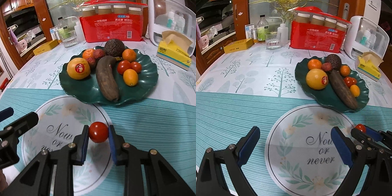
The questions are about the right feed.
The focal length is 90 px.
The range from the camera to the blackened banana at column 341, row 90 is 20.1 cm.
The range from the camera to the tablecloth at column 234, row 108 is 19.1 cm.
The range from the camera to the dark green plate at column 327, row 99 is 21.4 cm.
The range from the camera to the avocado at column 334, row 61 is 26.6 cm.
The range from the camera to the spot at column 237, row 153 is 5.9 cm.
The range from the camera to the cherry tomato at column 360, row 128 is 13.6 cm.
